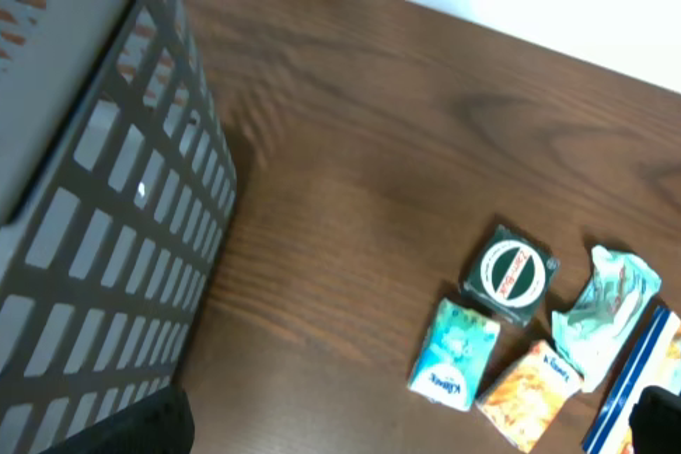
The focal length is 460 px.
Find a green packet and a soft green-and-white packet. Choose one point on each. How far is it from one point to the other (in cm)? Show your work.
Green packet: at (463, 334), depth ≈ 35.7 cm
Soft green-and-white packet: at (590, 329), depth ≈ 35.9 cm
Offset in the image plane ≈ 10.1 cm
Depth offset = 35.9 - 35.7 = 0.2 cm
Distance = sqrt(offset in the image plane^2 + depth offset^2) = sqrt(10.1^2 + 0.2^2) = 10.1 cm
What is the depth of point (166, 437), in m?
0.09
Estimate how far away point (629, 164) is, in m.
0.44
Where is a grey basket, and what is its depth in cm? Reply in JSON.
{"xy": [98, 175], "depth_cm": 16.1}
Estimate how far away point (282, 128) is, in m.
0.41
